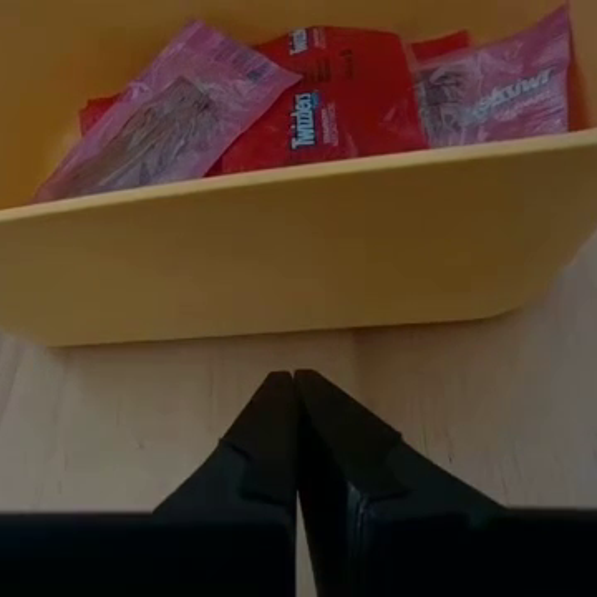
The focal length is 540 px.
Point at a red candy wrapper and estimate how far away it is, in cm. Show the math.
Location: (491, 88)
Opposite edges: (416, 89), (567, 69)
Apparent span = √((567 - 416)² + (89 - 69)²) = 152 px
True span ≈ 4.0 cm
Distance from the camera = focal length · true span / apparent span = 540 · 4.0 / 152 = 14.2 cm
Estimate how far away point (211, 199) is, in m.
0.092
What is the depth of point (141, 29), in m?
0.205
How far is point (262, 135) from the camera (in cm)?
16.6
